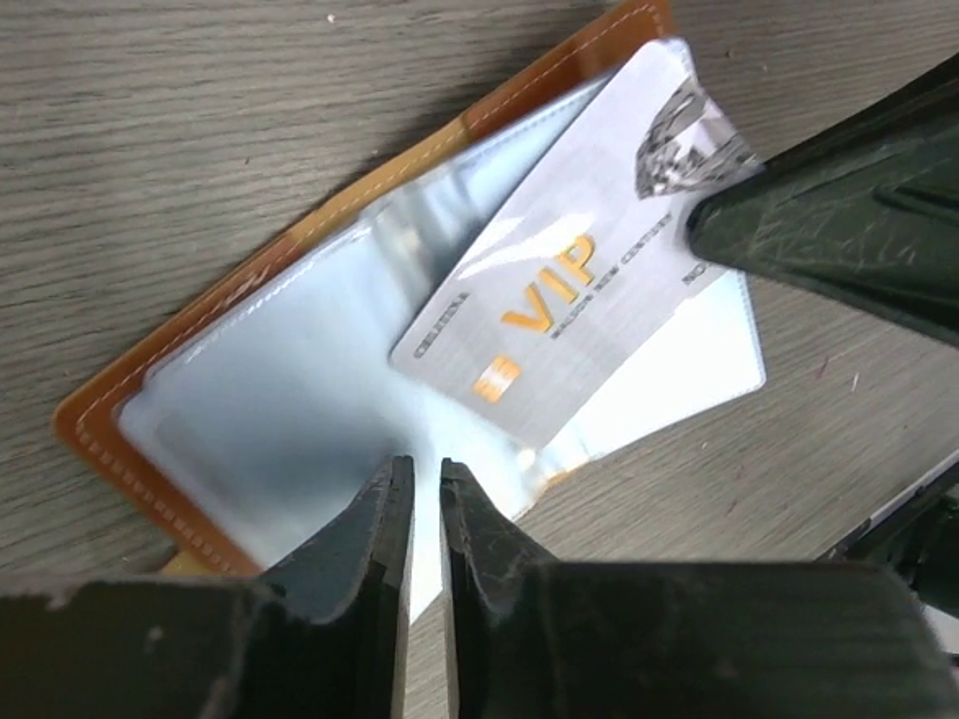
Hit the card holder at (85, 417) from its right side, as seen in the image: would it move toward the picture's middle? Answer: no
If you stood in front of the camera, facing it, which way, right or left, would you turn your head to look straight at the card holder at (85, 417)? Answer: right
